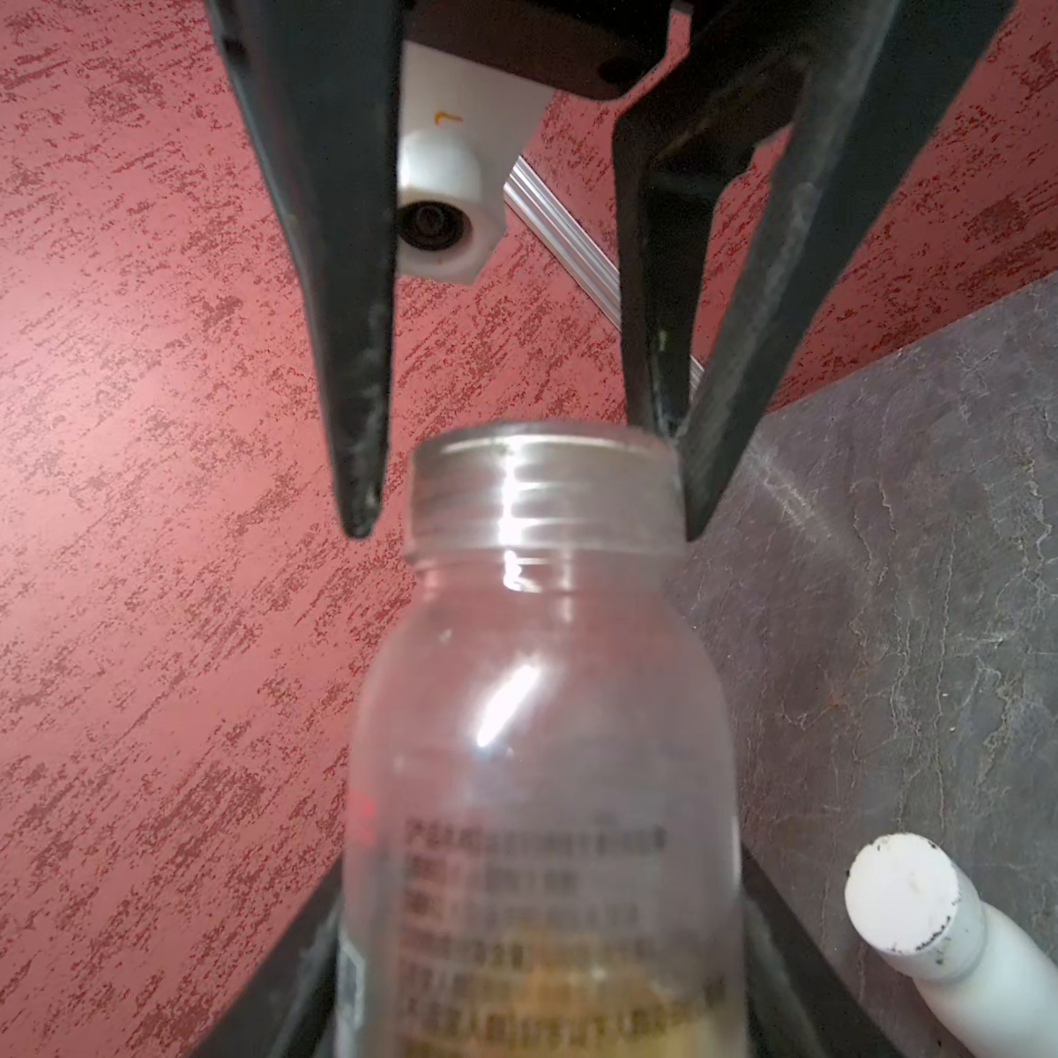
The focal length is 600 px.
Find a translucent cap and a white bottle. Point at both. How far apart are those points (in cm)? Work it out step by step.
Translucent cap: at (531, 487), depth ≈ 6.9 cm
White bottle: at (989, 982), depth ≈ 15.6 cm
Offset across the image ≈ 16.7 cm
Depth offset = 15.6 - 6.9 = 8.7 cm
Straight-line distance = sqrt(offset across the image^2 + depth offset^2) = sqrt(16.7^2 + 8.7^2) = 18.8 cm
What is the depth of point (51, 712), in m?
0.42
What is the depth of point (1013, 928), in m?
0.17
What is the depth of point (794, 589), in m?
0.42
